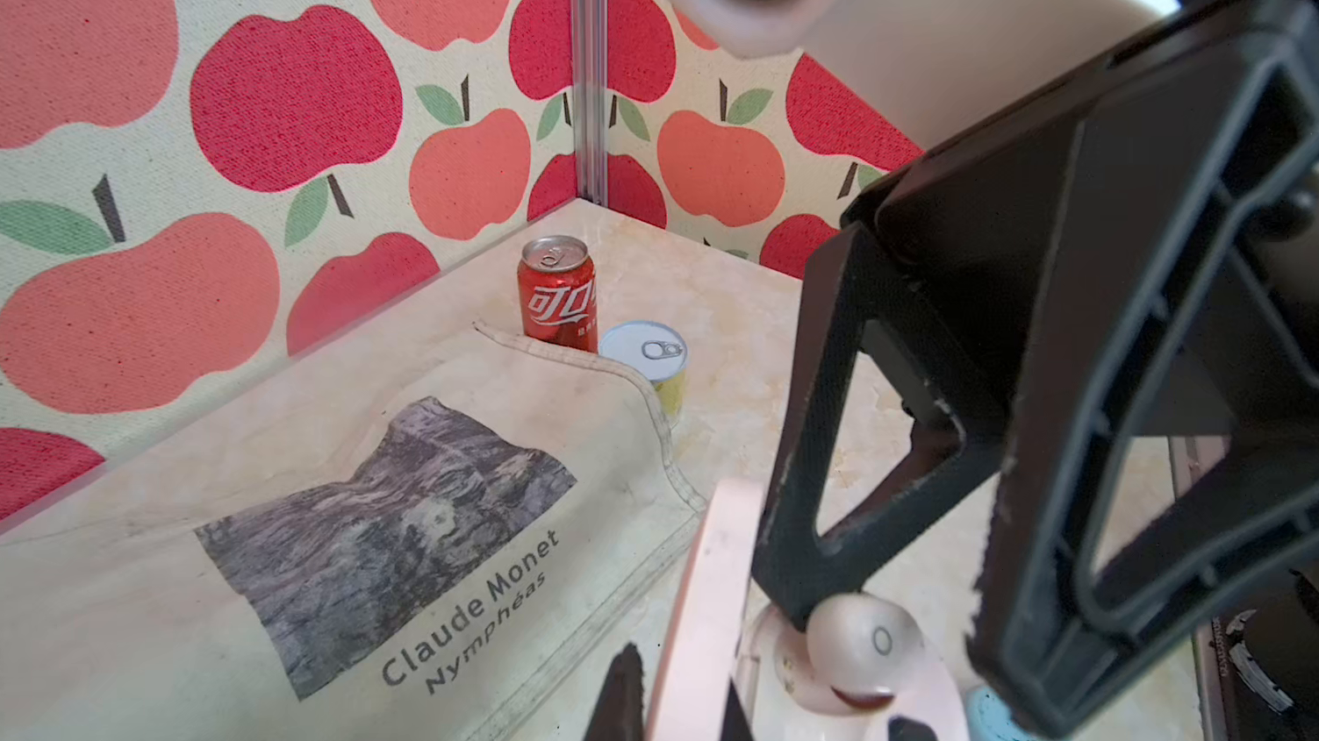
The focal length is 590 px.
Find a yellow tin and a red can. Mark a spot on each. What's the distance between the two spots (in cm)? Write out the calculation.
Yellow tin: at (648, 361), depth ≈ 47.7 cm
Red can: at (557, 294), depth ≈ 47.5 cm
Difference across the image ≈ 8.9 cm
Depth difference = 47.7 - 47.5 = 0.2 cm
Distance = sqrt(difference across the image^2 + depth difference^2) = sqrt(8.9^2 + 0.2^2) = 8.9 cm
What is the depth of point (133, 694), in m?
0.236
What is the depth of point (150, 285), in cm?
46.3
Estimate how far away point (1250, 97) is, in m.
0.069
